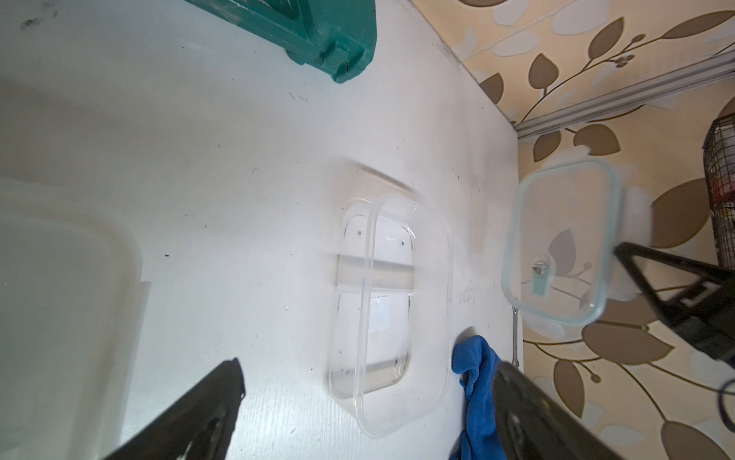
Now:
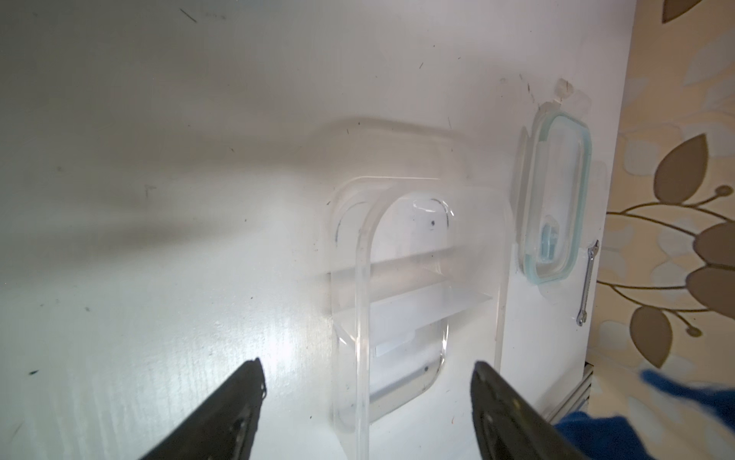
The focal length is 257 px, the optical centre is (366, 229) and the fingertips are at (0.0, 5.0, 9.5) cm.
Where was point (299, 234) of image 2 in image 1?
[324, 222]
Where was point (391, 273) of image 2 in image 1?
[378, 271]
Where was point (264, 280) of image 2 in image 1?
[300, 245]
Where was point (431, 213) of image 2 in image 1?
[402, 236]
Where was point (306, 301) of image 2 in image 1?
[322, 270]
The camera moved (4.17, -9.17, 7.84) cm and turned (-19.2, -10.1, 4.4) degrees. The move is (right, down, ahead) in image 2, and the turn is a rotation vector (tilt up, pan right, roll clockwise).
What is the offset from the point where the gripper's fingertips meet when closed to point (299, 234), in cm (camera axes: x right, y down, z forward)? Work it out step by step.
Same point in image 1: (324, 222)
Lens distortion: small
Corrected for the turn = (324, 222) rotated by (19.2, 10.1, -4.4) degrees = (365, 134)
Shift in y = 134 - 234 = -100 px
Pixels from centre = 134 - 229 = -95 px
Depth = (focal length * move down - pixels from centre * move ahead) / shift = (257 * (-9.17) - (-95) * 7.84) / (-100) = (-2356.69 - (-744.8)) / (-100) = -1611.89 / (-100) = 16.1 cm
Right of the camera = (x - centre x) * depth / focal length = (299 - 366) * 16.1 / 257 = -4.2 cm
Down from the camera = (y - centre y) * depth / focal length = (234 - 229) * 16.1 / 257 = 0.3 cm
From the fingertips = (right, down, depth) - fingertips = (-4.2, 0.3, 16.1) - (0.0, 5.0, 9.5) = (-4.2, -4.7, 6.6) cm
Would closing now pinch that exact spot? no
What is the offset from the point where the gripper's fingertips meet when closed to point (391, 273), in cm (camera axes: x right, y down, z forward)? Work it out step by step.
Same point in image 1: (378, 271)
Lens distortion: small
Corrected for the turn = (378, 271) rotated by (19.2, 10.1, -4.4) degrees = (425, 181)
Shift in y = 181 - 273 = -92 px
Pixels from centre = 181 - 229 = -48 px
Depth = (focal length * move down - pixels from centre * move ahead) / shift = (257 * (-9.17) - (-48) * 7.84) / (-92) = (-2356.69 - (-376.32)) / (-92) = -1980.37 / (-92) = 21.5 cm
Right of the camera ≈ 2.1 cm
Down from the camera ≈ 3.4 cm
From the fingertips = (right, down, depth) - fingertips = (2.1, 3.4, 21.5) - (0.0, 5.0, 9.5) = (2.1, -1.6, 12.0) cm
Would closing now pinch that exact spot? no
